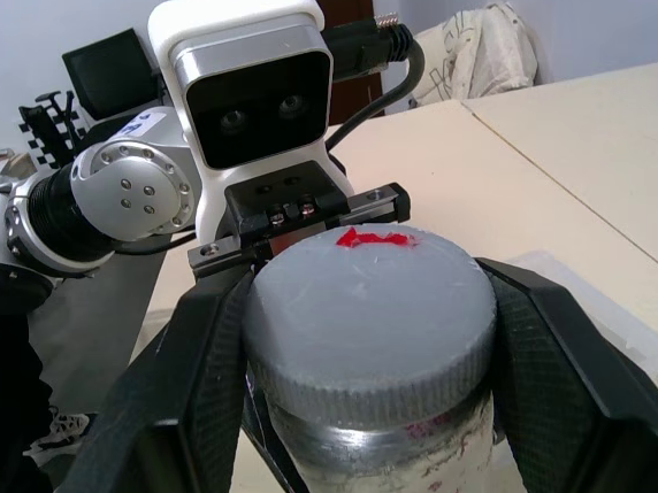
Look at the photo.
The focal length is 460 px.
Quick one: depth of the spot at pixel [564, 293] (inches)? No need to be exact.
Close to 3 in.
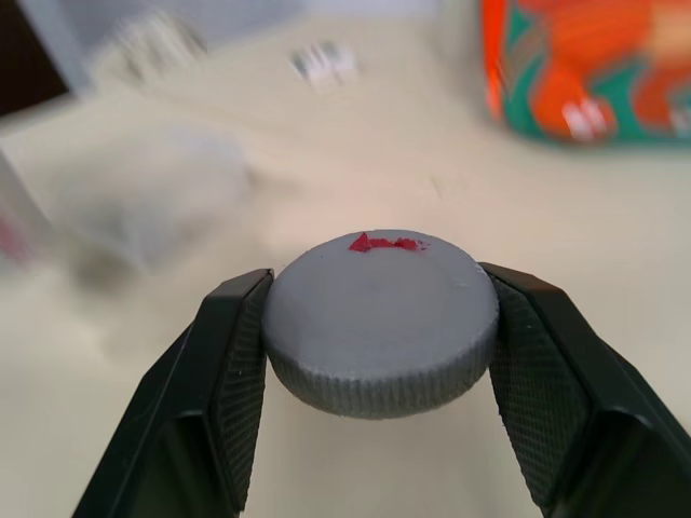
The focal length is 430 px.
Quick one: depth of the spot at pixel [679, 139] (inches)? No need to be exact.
Close to 10 in.
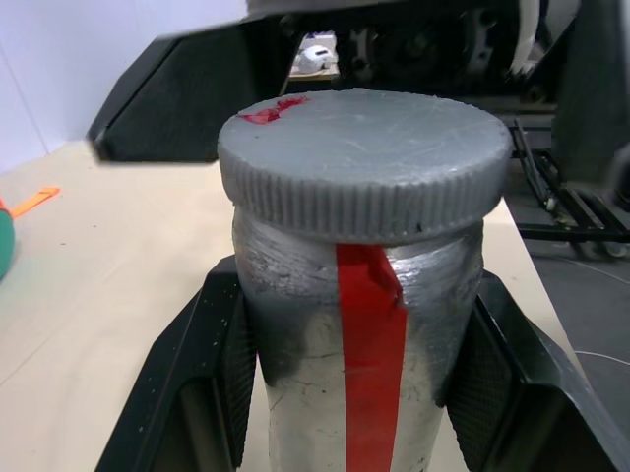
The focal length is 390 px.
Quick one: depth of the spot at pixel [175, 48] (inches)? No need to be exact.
Close to 3 in.
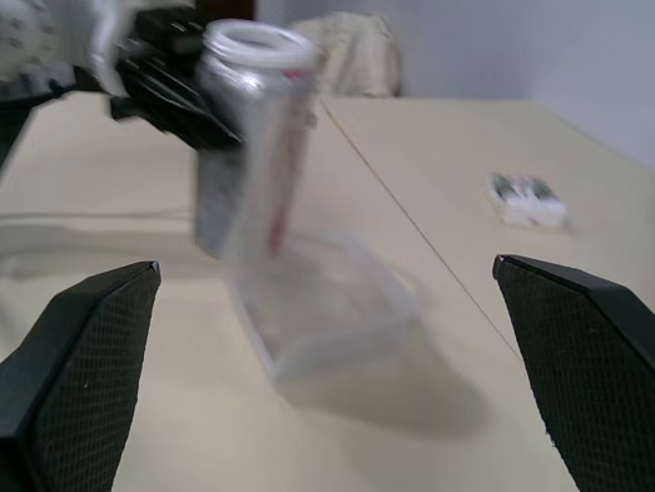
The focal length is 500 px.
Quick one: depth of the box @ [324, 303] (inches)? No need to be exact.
Close to 14 in.
